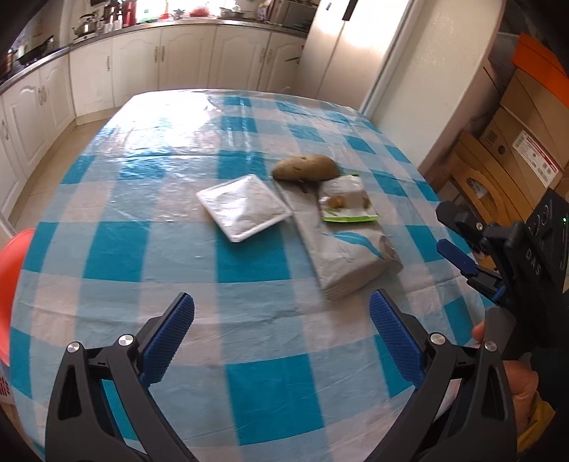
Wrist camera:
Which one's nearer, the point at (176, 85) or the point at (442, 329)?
point at (442, 329)

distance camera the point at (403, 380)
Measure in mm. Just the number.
125

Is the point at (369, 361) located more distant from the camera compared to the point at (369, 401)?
Yes

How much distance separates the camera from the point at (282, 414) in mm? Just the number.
100

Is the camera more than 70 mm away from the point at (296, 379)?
Yes

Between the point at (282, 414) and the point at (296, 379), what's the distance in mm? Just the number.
26

